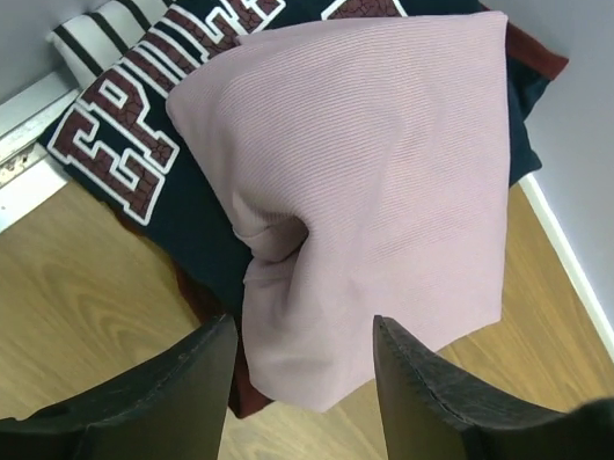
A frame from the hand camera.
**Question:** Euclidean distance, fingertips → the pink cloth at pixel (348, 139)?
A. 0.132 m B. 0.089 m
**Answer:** B

